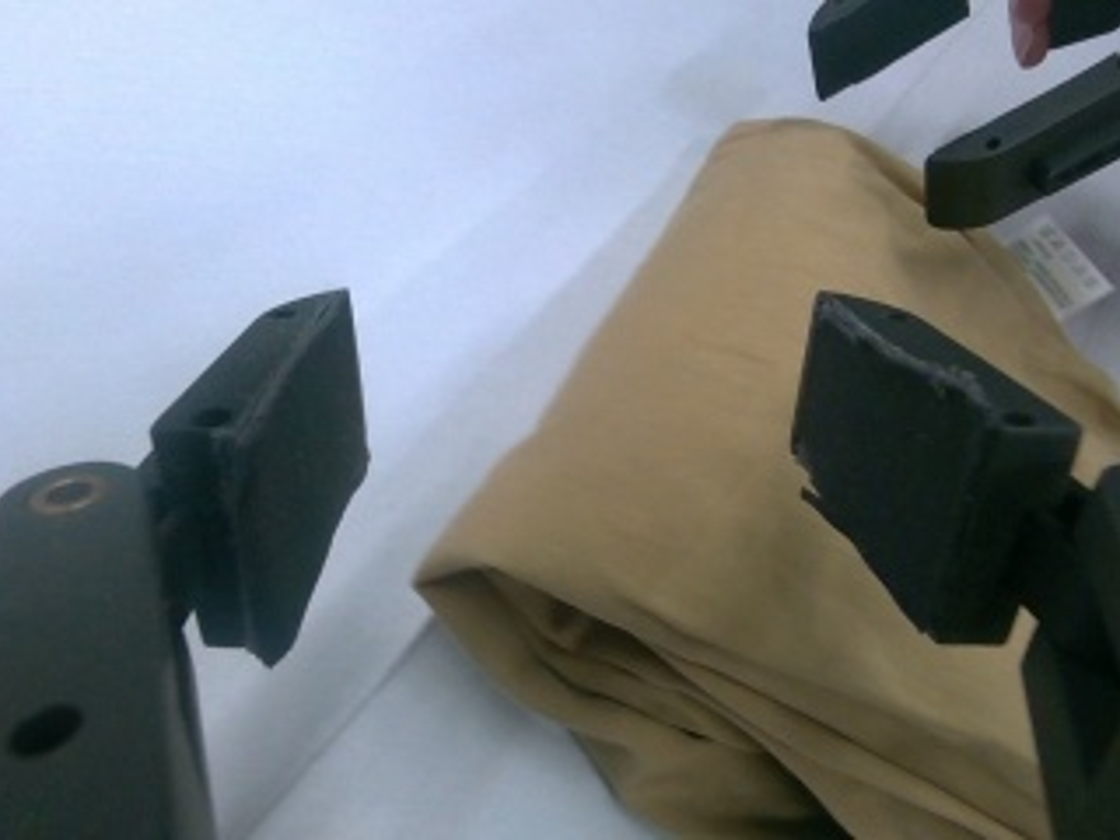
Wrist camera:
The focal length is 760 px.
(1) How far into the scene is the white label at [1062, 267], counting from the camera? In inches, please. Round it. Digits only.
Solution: 8
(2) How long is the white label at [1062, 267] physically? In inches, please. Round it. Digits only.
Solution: 1
